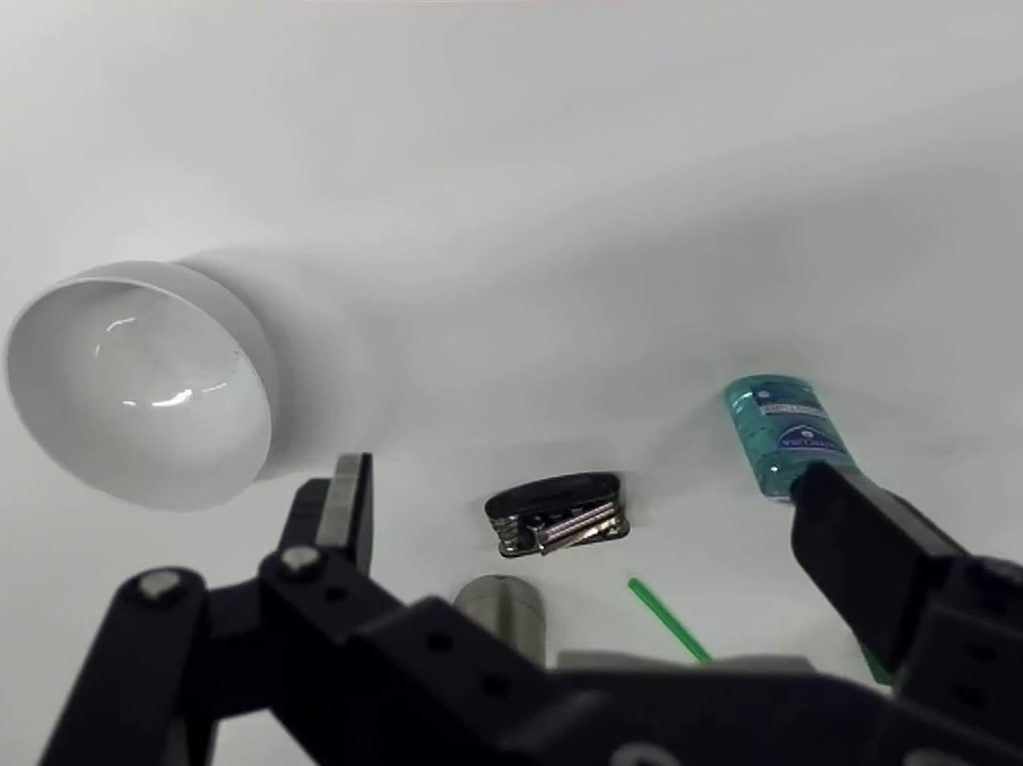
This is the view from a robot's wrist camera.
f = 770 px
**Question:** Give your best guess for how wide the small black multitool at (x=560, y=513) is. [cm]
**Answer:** Around 4.6 cm

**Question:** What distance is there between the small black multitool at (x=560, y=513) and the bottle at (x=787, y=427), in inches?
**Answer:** Around 5.8 in

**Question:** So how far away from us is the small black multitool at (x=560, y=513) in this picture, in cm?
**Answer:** Around 49.6 cm

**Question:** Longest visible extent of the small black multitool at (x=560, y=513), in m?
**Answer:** Around 0.086 m

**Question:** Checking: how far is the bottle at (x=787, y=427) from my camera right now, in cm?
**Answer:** Around 40.6 cm

